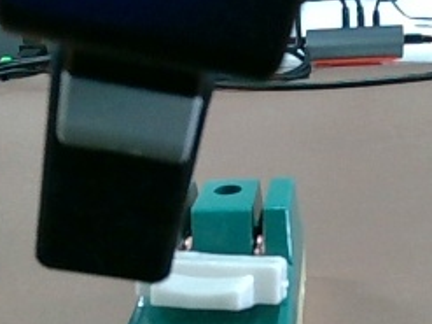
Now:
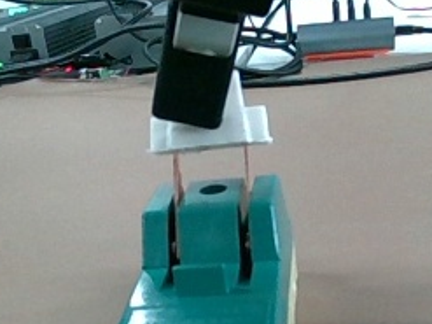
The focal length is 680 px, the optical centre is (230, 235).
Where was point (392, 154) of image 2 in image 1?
[399, 161]
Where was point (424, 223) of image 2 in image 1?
[430, 230]
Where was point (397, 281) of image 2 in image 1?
[403, 286]
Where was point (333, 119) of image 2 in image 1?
[340, 125]
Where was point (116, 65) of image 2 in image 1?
hidden
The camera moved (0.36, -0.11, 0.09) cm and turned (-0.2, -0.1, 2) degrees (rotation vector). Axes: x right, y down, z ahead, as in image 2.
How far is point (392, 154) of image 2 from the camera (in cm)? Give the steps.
Match in image 1: (399, 161)
Lens distortion: small
Without the rotation = (399, 161) rotated by (0.2, 0.1, -2) degrees = (398, 153)
Parallax in x = 398 − 392 = 6 px, too small to triangulate
Depth by eye ≈ 37.0 cm
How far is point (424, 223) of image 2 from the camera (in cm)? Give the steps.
Match in image 1: (430, 230)
Lens distortion: small
Without the rotation = (430, 230) rotated by (0.2, 0.1, -2) degrees = (431, 221)
Parallax in x = 431 − 424 = 7 px, too small to triangulate
Depth by eye ≈ 28.7 cm
